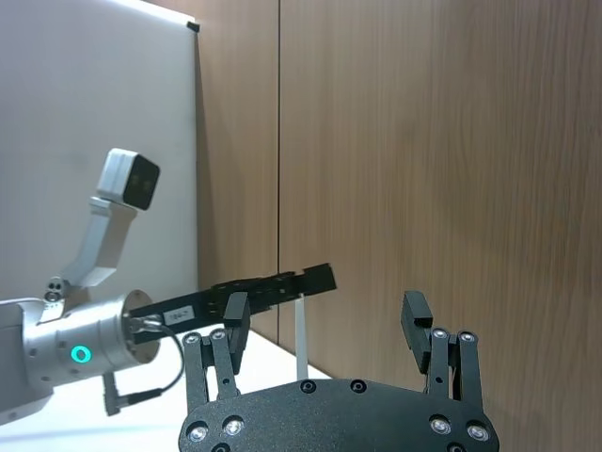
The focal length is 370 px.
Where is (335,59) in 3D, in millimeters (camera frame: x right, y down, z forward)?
(44, -228, 504)

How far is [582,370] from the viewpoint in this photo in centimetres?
29.9

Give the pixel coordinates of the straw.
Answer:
[301,333]

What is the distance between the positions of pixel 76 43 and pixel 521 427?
2.940 ft

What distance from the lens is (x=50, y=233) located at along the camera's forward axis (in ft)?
2.302

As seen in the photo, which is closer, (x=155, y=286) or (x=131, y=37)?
(x=131, y=37)

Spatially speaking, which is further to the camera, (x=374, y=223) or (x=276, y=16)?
(x=276, y=16)

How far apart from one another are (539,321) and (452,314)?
0.274ft

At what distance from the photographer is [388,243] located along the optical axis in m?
0.454

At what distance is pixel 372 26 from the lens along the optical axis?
451mm

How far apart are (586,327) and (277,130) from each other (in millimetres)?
487

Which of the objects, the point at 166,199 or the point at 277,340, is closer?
the point at 277,340

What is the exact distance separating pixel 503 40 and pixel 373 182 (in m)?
0.199

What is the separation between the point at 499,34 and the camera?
0.334 metres

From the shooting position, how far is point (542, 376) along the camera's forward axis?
323 mm

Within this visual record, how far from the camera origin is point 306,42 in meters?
0.547

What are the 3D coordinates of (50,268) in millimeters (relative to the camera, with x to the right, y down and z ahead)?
(-489, 83, 709)

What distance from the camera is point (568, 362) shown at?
0.306m
